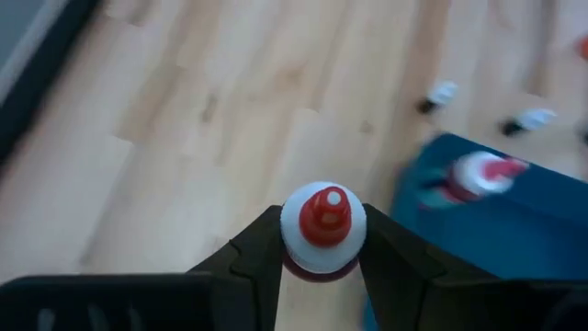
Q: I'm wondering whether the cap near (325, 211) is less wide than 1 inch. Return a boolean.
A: true
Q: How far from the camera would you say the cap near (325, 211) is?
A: Looks like 7.8 centimetres.
